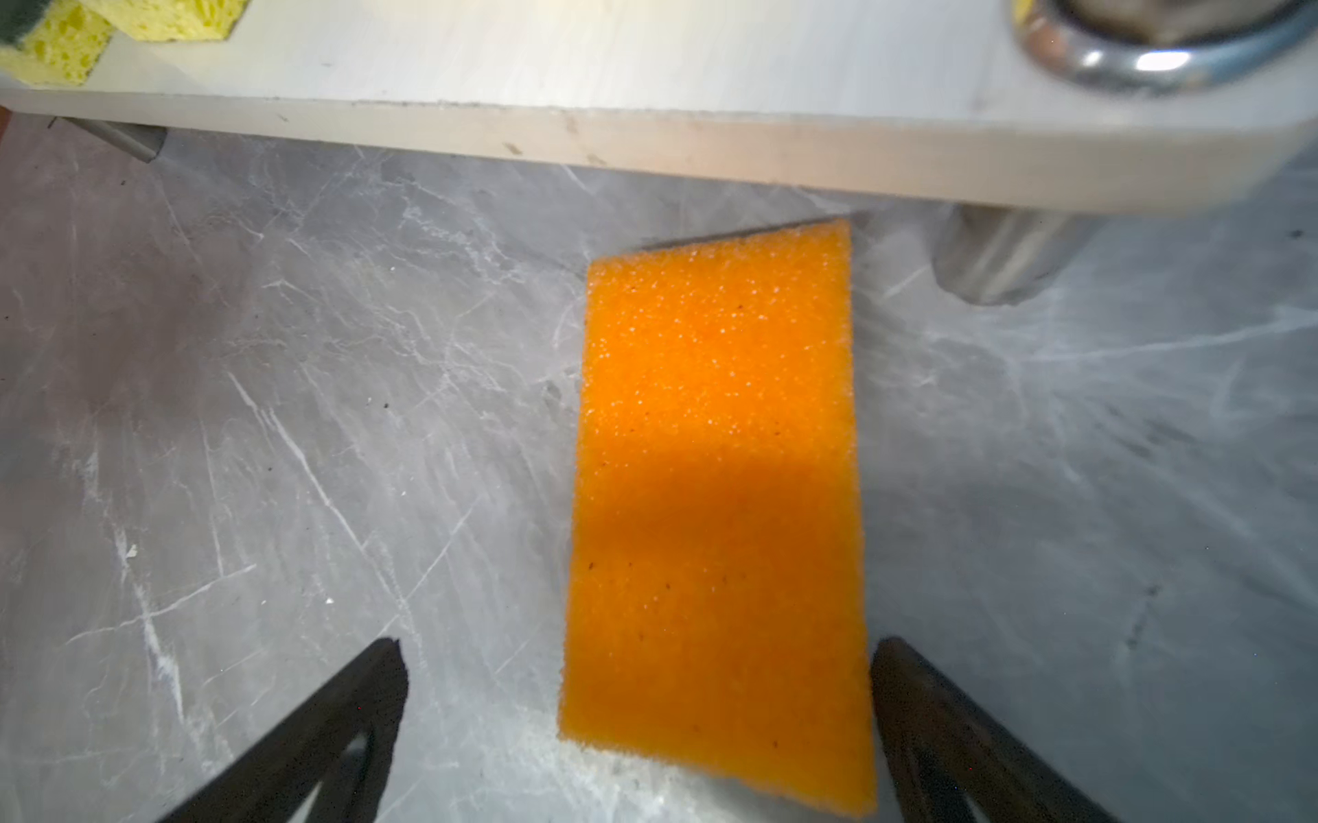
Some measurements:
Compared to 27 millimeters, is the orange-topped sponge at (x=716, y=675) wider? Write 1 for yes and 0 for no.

1

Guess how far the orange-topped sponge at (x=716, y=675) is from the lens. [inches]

About 3.9 inches.

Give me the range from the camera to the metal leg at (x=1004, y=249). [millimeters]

Somewhere near 94 millimeters.

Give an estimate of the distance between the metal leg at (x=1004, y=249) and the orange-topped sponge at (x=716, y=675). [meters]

It comes to 0.102 meters.

